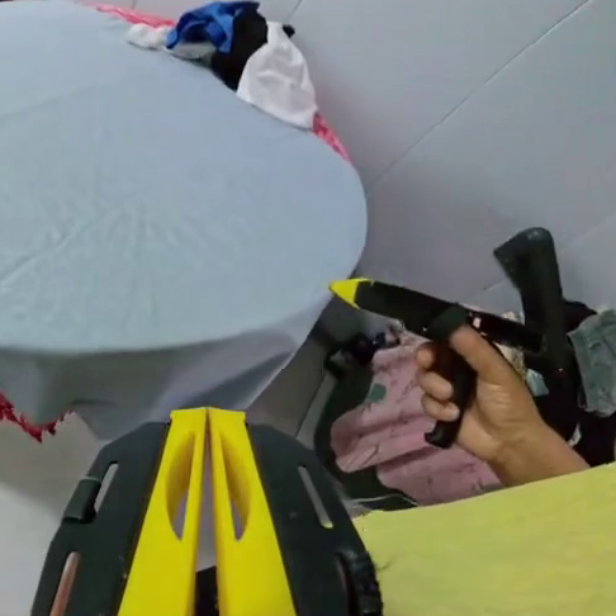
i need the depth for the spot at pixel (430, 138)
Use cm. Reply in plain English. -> The estimated depth of the spot at pixel (430, 138) from the camera is 116.9 cm.
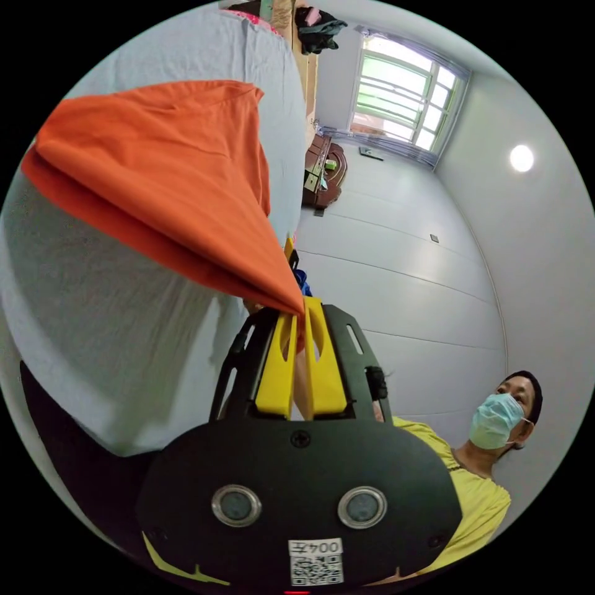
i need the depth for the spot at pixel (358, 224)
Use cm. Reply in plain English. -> The estimated depth of the spot at pixel (358, 224) from the camera is 213.7 cm.
